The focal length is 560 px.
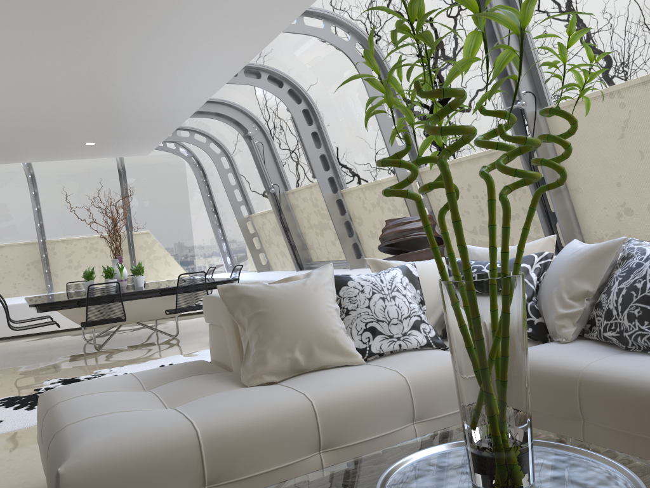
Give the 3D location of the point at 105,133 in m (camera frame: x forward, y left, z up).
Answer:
(7.64, 2.99, 1.50)

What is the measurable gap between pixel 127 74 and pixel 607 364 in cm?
488

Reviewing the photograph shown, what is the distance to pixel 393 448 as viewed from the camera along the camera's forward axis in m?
1.70

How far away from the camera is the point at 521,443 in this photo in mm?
1295

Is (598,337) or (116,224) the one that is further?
(116,224)

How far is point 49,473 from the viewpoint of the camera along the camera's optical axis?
6.15ft

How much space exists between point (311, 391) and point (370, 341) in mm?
552

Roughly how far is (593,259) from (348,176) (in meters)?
4.48

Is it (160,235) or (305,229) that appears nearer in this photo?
(305,229)

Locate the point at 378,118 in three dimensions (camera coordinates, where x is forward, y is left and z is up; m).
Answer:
(5.57, -0.52, 1.24)

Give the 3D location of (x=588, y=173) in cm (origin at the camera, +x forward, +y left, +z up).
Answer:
(418, -196, 53)

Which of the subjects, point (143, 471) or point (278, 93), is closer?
point (143, 471)

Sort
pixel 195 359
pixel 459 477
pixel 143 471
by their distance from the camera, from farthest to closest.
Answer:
pixel 195 359 > pixel 143 471 > pixel 459 477

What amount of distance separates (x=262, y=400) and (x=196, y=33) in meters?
3.46

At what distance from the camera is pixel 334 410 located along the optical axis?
7.27ft

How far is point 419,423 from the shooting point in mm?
2411

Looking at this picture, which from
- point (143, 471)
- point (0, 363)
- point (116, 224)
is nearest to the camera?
point (143, 471)

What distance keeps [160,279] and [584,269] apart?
31.9 feet

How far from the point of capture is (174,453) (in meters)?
1.91

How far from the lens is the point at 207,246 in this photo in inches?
449

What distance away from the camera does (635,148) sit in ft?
12.5

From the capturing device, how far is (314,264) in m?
8.25

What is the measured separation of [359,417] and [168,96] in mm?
5013
